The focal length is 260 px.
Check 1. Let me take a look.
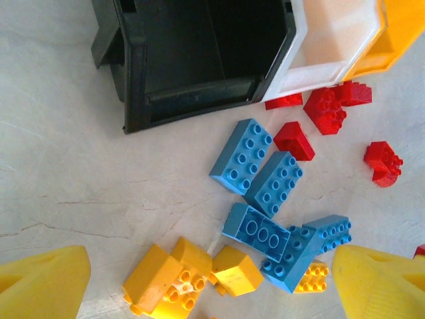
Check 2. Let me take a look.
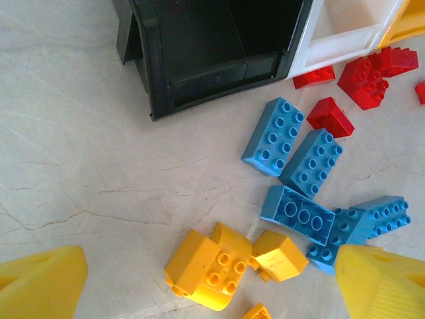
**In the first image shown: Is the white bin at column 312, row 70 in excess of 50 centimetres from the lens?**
No

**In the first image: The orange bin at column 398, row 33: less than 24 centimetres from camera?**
No

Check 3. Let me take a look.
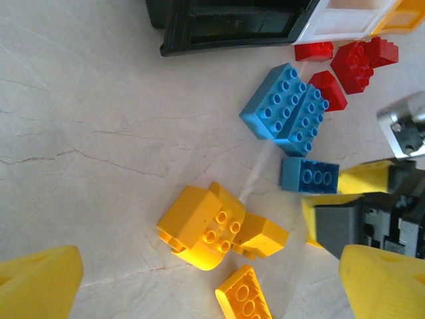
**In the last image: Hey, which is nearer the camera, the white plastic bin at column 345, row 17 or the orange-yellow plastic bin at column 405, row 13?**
The white plastic bin

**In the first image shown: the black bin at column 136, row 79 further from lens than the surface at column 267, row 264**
No

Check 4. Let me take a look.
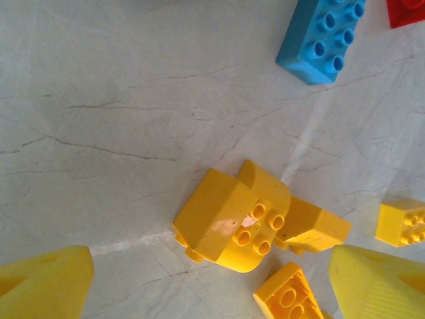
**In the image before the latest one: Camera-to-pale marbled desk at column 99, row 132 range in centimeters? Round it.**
16 centimetres

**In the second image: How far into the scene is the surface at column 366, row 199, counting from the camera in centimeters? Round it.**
29 centimetres

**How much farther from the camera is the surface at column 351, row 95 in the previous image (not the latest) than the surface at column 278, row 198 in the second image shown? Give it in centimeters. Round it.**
10 centimetres

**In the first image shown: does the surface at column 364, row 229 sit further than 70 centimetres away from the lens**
No

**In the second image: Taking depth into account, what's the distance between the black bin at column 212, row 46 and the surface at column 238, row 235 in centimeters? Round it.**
16 centimetres

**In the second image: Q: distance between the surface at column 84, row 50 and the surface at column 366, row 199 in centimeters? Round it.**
31 centimetres

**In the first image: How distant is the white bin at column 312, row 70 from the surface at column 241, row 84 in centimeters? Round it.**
9 centimetres

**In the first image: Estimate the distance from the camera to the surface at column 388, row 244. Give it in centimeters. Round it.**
41 centimetres

